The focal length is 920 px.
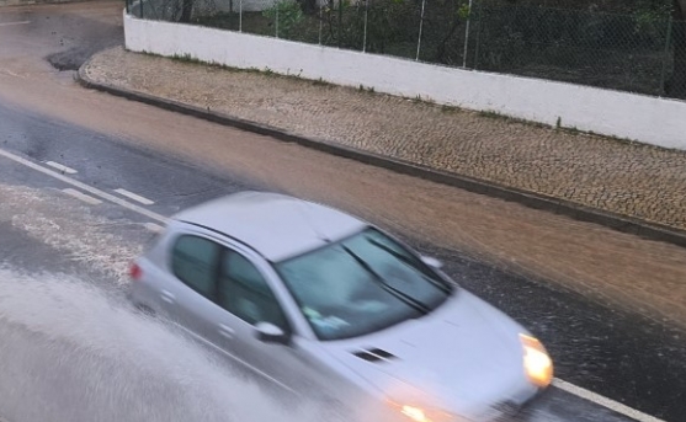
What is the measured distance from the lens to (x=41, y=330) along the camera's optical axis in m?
7.94

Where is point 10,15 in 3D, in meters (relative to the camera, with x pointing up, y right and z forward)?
(5.95, -10.08, 27.13)

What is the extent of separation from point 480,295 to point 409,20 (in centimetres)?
911

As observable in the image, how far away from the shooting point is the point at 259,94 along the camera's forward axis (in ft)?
55.4

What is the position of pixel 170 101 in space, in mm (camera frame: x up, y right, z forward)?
(2016, -3167, 16655)

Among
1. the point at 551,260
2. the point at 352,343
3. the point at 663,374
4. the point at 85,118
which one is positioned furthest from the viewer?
the point at 85,118

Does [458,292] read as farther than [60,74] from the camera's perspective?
No

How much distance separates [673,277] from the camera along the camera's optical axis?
9217 millimetres

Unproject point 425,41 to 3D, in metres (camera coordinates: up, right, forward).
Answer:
(3.00, 1.45, 16.37)

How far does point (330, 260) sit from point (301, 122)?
27.3 ft

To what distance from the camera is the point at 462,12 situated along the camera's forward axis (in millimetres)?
15522

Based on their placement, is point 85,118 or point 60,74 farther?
point 60,74

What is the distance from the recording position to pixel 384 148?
13433 mm

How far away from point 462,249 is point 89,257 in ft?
12.9

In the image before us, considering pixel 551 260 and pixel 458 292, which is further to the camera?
pixel 551 260

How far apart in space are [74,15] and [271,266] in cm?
2266

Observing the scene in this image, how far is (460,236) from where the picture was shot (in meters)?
10.2

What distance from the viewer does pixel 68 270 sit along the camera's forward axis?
29.9ft

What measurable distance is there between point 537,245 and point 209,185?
167 inches

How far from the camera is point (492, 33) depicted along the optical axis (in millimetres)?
15142

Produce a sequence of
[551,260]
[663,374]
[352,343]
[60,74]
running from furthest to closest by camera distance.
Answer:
[60,74] → [551,260] → [663,374] → [352,343]

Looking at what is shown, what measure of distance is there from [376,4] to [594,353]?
10925 millimetres

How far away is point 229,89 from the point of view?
683 inches
